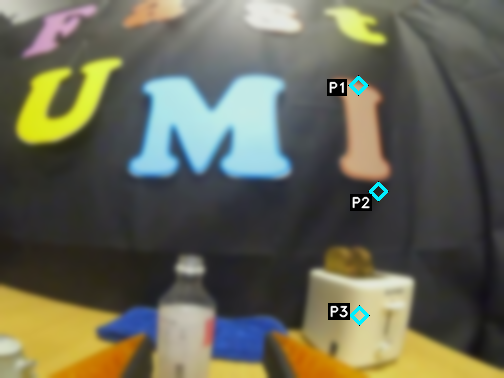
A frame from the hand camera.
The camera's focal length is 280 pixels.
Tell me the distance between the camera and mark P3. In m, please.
0.330 m
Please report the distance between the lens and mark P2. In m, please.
0.576 m
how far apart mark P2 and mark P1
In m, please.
0.313 m
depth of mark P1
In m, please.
0.639 m
